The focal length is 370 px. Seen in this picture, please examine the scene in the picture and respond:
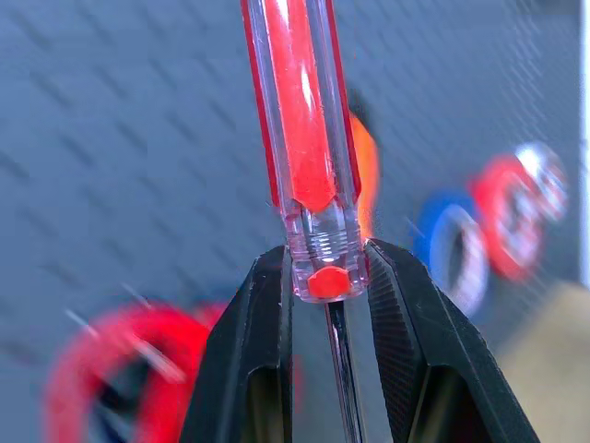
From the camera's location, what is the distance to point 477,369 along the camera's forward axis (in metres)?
0.06

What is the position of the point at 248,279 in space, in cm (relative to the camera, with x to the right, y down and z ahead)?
(-1.0, 1.3, 8.4)

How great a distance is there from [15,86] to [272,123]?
137mm

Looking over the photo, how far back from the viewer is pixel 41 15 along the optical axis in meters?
0.16

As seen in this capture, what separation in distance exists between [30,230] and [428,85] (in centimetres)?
31.6

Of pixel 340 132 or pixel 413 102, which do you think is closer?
pixel 340 132

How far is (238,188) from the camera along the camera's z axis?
0.22m

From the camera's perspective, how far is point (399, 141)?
30.5 cm

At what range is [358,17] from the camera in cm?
27.1

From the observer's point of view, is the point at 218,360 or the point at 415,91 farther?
the point at 415,91

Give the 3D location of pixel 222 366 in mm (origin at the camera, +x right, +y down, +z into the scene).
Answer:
(-12, 24, 61)

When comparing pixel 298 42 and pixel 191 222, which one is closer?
pixel 298 42

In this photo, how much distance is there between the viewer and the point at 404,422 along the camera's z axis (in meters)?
0.07

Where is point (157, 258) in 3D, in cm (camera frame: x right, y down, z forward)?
(-7.3, 1.9, 19.7)

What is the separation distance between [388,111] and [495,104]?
181 mm

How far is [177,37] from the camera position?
7.70 inches

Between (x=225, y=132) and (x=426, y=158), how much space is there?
196 millimetres

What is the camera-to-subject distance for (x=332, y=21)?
97 millimetres

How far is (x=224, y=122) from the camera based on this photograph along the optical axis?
214 mm

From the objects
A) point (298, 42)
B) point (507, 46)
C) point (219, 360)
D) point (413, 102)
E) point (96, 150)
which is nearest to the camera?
point (219, 360)

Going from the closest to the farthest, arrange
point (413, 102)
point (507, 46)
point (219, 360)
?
point (219, 360) < point (413, 102) < point (507, 46)

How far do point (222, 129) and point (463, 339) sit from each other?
18.3cm

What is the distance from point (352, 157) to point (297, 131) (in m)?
0.02
